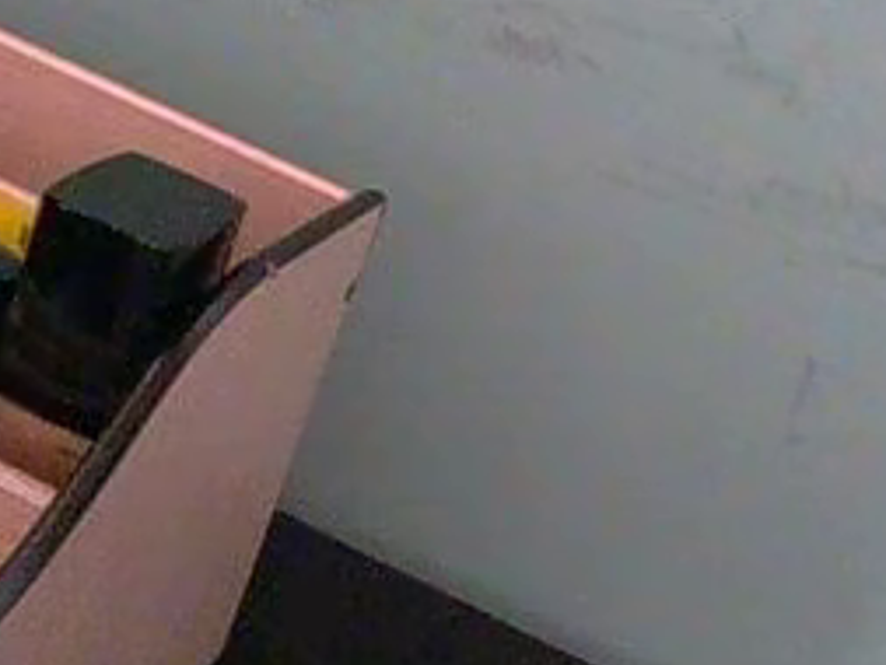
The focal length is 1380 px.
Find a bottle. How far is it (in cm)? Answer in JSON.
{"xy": [134, 236], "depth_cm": 22.9}
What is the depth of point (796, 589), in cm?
42.6
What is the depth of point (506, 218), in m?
0.41
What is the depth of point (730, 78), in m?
0.38
